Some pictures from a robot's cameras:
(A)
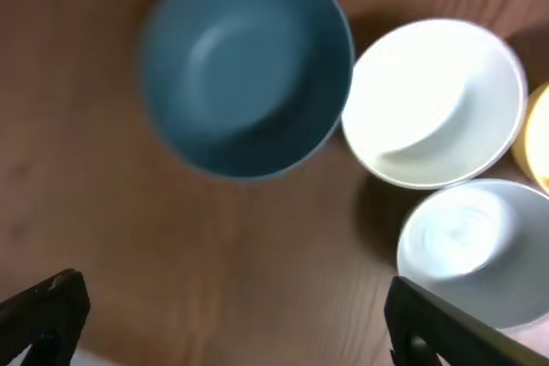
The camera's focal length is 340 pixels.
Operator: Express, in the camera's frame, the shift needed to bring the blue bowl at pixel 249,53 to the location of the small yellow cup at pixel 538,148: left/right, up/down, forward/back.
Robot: Right by 22.3 centimeters; down by 9.1 centimeters; back by 4.5 centimeters.
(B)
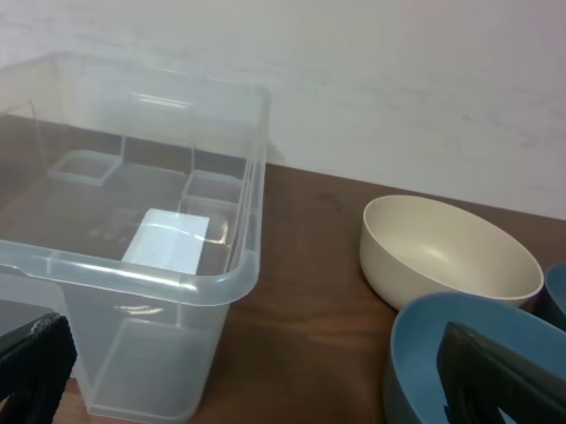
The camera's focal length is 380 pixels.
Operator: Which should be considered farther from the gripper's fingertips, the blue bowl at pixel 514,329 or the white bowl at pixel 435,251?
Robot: The white bowl.
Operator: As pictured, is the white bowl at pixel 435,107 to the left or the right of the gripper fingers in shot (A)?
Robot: Right.
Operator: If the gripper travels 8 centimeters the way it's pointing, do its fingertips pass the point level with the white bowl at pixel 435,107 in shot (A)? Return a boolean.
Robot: False
